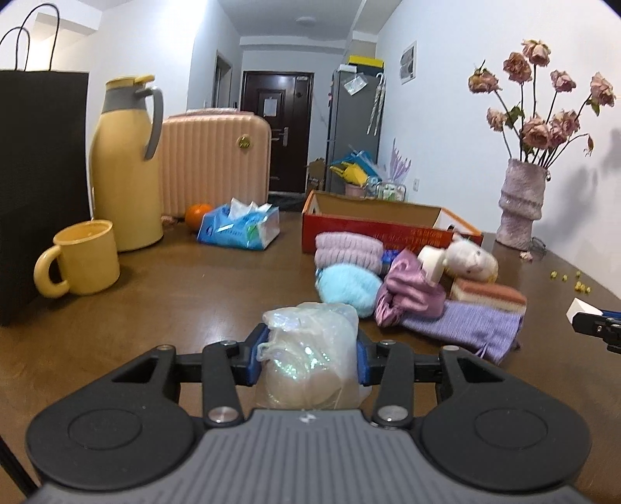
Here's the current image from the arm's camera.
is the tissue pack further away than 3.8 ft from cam No
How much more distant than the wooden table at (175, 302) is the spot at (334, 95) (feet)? 8.1 ft
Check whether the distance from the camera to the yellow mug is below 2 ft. Yes
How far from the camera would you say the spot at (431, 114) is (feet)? 5.5 ft
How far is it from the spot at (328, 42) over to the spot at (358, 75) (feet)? 5.7 ft
